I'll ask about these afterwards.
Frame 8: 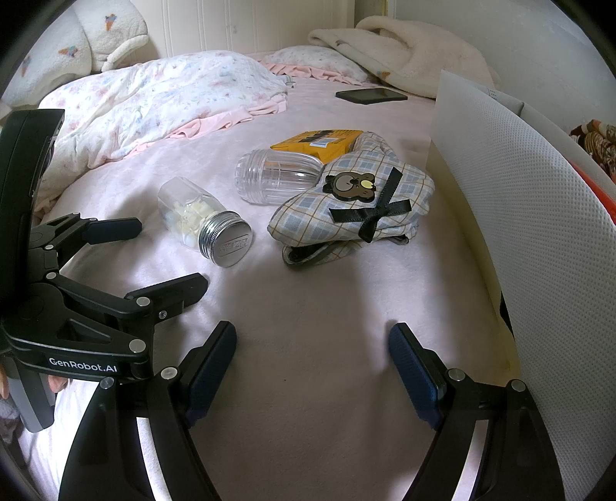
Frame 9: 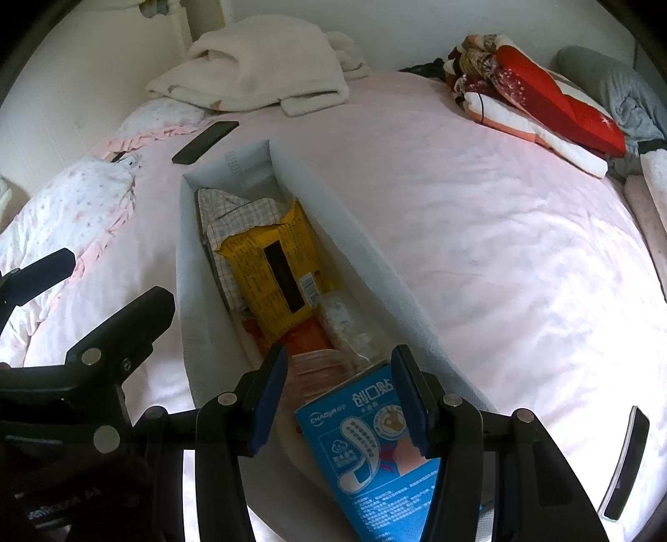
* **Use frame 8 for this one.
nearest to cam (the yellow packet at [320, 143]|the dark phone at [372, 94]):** The yellow packet
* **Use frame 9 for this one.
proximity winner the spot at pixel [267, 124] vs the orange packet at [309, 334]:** The orange packet at [309, 334]
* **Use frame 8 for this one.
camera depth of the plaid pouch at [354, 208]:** 4.3 inches
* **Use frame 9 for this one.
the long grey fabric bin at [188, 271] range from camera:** 5.8 inches
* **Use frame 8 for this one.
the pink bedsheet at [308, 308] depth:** 4.7 inches
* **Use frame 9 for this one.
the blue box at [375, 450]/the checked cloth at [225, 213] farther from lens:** The checked cloth
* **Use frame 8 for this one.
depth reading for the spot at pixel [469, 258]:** 5.4 inches
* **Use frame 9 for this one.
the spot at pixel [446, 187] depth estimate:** 12.3 inches
